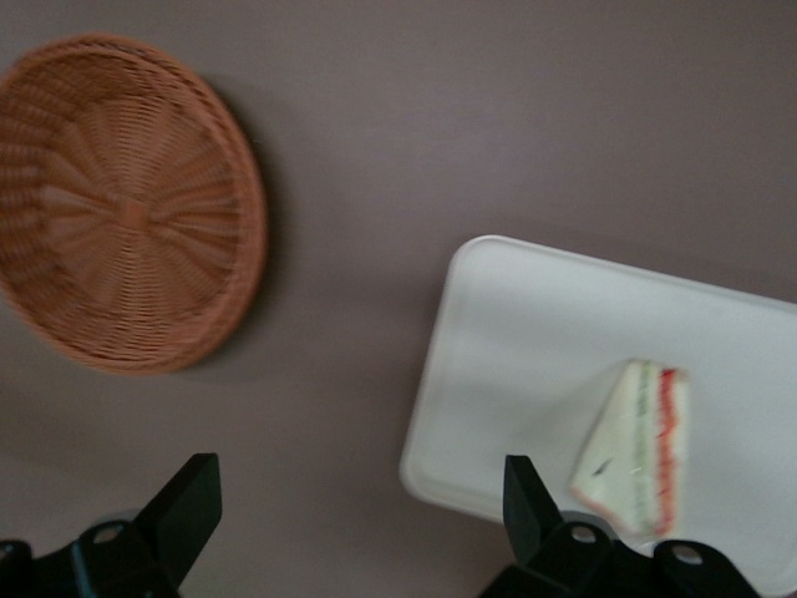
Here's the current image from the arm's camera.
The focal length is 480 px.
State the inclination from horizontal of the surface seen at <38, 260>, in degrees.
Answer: ~46°
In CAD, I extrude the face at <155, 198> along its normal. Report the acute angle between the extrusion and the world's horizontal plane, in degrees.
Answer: ~88°
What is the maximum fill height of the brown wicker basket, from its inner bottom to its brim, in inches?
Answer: ~1.7 inches
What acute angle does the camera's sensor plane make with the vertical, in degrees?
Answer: ~76°
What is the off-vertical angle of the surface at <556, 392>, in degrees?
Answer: ~90°
